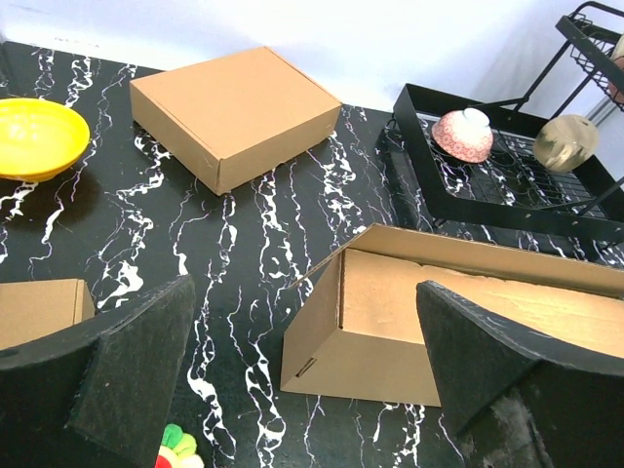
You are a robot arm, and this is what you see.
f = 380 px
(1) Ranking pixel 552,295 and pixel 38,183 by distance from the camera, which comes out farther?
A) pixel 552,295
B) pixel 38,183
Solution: B) pixel 38,183
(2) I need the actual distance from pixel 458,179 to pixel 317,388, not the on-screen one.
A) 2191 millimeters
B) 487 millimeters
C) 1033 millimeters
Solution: B) 487 millimeters
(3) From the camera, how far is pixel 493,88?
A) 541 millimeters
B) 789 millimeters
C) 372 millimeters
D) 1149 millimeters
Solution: B) 789 millimeters
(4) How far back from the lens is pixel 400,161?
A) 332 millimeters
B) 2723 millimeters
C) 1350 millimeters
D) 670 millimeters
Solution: D) 670 millimeters
